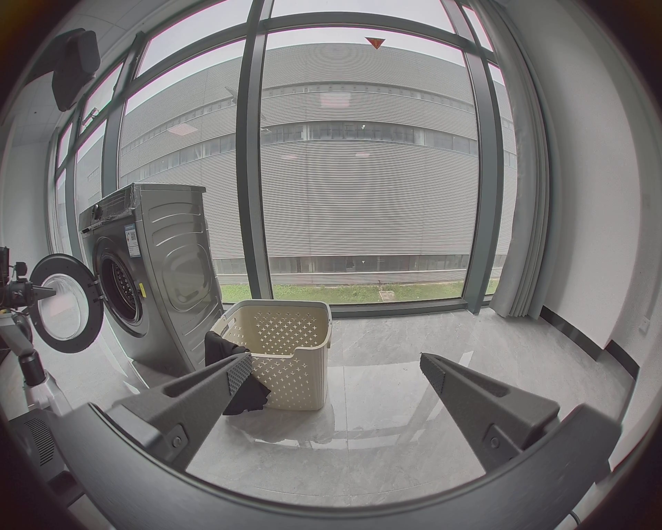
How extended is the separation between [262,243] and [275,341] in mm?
580

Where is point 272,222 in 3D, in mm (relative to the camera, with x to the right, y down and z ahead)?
(-348, -252, 1018)

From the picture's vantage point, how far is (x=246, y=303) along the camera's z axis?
667 millimetres

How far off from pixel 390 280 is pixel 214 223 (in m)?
1.200

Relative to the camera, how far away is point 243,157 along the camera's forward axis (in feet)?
2.547

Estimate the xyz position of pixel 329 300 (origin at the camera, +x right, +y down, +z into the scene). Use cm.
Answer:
(-1.3, 23.5, 118.5)

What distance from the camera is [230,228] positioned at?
1.015m

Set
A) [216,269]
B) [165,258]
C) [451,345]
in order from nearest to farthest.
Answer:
[165,258] → [451,345] → [216,269]

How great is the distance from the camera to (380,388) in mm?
642

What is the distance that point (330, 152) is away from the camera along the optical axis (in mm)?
891

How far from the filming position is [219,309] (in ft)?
2.805

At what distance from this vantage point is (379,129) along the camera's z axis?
33.22 inches

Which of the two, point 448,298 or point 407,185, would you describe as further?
point 448,298

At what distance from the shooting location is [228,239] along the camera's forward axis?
103.5 cm

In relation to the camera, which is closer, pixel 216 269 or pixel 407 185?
pixel 407 185

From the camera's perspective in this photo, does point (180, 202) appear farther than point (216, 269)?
No

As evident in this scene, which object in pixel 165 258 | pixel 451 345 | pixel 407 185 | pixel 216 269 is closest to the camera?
pixel 165 258

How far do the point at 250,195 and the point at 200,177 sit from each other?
45.0cm

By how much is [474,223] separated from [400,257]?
1.999 feet

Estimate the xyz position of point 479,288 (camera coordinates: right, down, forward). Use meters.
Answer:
(1.022, 0.163, 1.009)

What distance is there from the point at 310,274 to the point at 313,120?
0.915m

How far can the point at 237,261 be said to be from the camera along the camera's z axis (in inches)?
42.52

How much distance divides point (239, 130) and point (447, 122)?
1218mm
